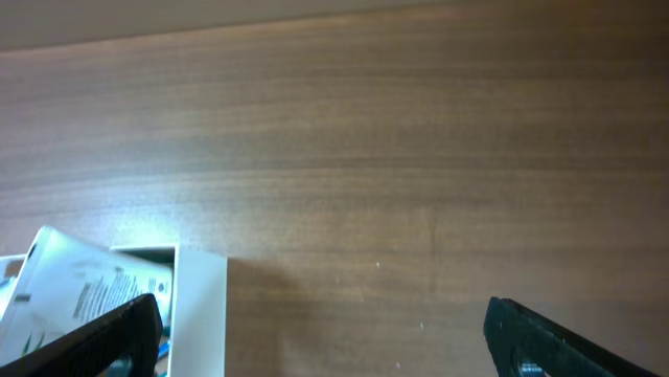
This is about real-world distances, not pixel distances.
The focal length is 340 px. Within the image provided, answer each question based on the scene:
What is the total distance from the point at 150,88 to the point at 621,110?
1.982ft

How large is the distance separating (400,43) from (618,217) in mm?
321

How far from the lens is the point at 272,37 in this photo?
48.4cm

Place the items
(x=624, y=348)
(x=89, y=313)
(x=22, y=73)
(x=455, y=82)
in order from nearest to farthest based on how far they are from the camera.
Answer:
(x=89, y=313) → (x=624, y=348) → (x=455, y=82) → (x=22, y=73)

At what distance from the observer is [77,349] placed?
64 millimetres

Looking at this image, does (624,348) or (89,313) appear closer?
(89,313)

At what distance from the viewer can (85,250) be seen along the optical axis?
0.702ft

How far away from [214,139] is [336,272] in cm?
23.3

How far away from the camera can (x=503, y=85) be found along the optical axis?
0.415m

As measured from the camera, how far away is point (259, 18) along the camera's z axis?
48.5 cm

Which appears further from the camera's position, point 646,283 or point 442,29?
point 442,29

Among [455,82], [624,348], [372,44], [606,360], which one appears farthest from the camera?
[372,44]

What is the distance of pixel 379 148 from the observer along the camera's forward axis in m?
0.409

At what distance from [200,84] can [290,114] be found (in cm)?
14.4

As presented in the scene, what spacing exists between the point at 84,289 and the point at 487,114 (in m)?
0.423

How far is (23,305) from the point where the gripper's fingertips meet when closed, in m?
0.194

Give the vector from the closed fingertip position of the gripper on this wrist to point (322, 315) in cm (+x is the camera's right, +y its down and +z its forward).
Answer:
(-0.9, 10.0, 26.2)

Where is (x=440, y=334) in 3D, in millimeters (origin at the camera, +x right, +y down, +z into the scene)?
(109, 147, 337)

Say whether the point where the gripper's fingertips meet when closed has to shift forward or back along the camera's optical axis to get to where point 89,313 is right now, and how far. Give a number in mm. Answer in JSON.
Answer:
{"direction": "forward", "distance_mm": 122}

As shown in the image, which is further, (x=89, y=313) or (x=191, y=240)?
(x=191, y=240)

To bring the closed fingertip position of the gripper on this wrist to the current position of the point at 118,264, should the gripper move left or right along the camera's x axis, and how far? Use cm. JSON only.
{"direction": "left", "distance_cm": 14.9}

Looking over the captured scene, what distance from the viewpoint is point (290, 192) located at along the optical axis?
406 mm

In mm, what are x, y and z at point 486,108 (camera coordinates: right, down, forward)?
(188, -96, 408)

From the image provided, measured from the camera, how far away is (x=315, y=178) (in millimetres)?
407

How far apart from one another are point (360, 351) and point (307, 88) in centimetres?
32.1

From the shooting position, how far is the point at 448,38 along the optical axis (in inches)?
17.54

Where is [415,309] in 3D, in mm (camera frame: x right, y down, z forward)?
(86, 125, 347)
